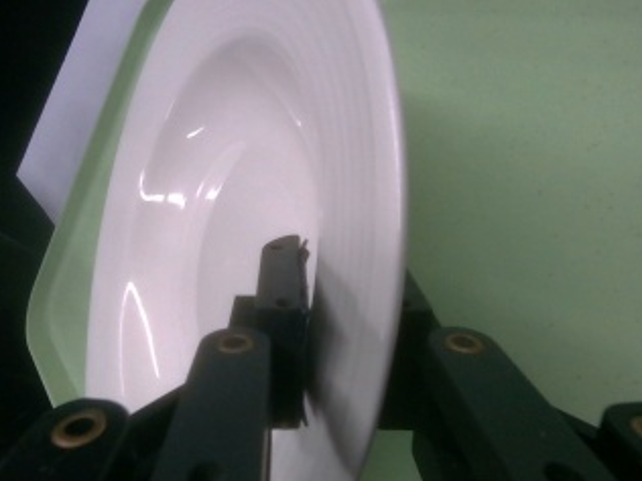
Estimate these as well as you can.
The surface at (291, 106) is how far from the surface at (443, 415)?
It comes to 3.7 in.

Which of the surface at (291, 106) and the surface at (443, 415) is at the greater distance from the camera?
That would be the surface at (291, 106).

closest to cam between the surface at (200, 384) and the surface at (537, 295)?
I'd say the surface at (200, 384).

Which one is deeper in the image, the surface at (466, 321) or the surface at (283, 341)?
The surface at (466, 321) is farther.

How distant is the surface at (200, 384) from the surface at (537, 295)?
The distance is about 3.7 in.

